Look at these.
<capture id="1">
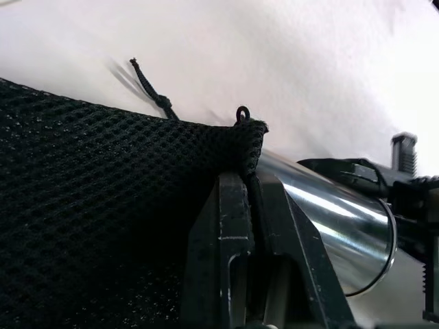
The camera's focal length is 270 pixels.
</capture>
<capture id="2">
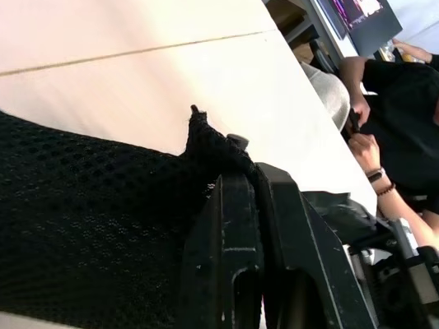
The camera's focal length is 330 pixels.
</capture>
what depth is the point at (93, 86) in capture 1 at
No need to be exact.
The range from the camera to the point at (93, 86) in capture 1 is 14 cm.
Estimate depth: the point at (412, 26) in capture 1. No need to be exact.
The distance from the camera to the point at (412, 26) in capture 1 is 36 cm.
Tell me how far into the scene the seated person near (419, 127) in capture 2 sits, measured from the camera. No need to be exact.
From the lens, the seated person near (419, 127) in capture 2 is about 95 cm away.
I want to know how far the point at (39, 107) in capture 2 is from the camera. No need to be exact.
The point at (39, 107) in capture 2 sits 19 cm from the camera.
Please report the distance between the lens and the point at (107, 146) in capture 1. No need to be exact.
Relative to the camera, the point at (107, 146) in capture 1 sits at a depth of 10 cm.
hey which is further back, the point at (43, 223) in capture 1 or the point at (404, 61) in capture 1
Comparing how far the point at (43, 223) in capture 1 and the point at (404, 61) in capture 1 are from the camera, the farther is the point at (404, 61) in capture 1.
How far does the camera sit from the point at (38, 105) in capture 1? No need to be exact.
The point at (38, 105) in capture 1 has a depth from the camera of 9 cm.
